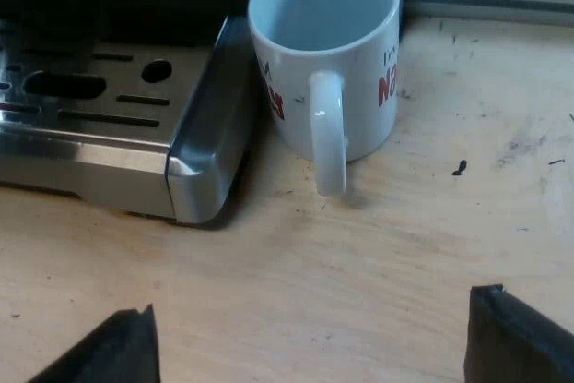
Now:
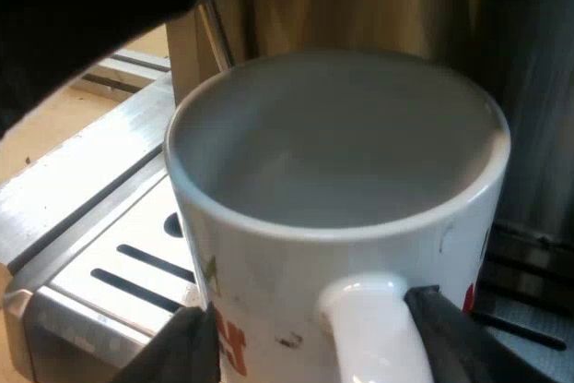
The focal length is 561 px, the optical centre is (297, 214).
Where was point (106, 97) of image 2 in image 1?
out of view
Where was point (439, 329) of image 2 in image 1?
on the gripper
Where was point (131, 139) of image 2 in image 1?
out of view
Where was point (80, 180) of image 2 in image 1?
out of view
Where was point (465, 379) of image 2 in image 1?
on the gripper
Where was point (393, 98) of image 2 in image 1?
out of view
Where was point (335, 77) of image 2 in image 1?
out of view
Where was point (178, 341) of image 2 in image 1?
on the gripper
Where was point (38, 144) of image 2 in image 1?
out of view
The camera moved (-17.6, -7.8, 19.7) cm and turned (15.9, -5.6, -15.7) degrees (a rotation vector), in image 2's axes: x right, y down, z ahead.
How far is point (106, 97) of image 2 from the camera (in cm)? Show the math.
Same point in image 1: out of view, so can't triangulate
Depth ~ 44.3 cm
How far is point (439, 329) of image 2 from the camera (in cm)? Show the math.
Same point in image 1: it moves with the camera, so can't triangulate
Depth ~ 10.1 cm
